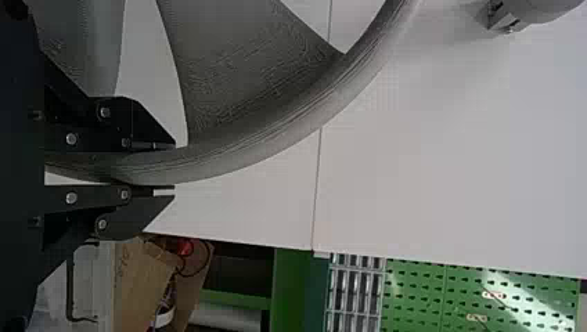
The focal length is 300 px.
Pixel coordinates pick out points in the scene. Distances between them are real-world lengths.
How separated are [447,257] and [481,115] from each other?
171mm

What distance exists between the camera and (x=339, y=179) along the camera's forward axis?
361mm

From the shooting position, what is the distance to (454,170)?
1.141ft

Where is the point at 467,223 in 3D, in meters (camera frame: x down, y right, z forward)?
(0.064, 0.202, 0.348)

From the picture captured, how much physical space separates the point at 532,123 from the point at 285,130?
13.92 inches

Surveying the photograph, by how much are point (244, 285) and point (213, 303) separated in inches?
7.87

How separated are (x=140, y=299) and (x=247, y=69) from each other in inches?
30.93

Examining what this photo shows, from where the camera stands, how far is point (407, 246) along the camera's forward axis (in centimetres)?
35.6

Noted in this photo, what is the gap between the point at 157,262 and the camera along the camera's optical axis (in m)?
0.729

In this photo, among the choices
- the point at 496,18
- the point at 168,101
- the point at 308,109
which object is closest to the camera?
the point at 308,109

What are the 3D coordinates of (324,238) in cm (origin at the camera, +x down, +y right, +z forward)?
(8.5, 3.6, 36.5)

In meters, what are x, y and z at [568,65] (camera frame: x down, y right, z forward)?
(-0.116, 0.307, 0.332)

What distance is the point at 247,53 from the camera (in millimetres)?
144

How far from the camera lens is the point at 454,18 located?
1.123 feet

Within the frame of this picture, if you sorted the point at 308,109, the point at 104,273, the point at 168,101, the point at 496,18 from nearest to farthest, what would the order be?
the point at 308,109 → the point at 496,18 → the point at 168,101 → the point at 104,273

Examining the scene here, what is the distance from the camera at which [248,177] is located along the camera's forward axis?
372 mm

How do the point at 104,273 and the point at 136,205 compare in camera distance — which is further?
the point at 104,273

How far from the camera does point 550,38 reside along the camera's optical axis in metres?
0.333

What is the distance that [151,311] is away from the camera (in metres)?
0.729

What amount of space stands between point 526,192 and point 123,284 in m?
0.843

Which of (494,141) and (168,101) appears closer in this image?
(494,141)

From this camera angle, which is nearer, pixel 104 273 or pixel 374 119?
pixel 374 119

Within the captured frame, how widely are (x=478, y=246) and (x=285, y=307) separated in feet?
1.023
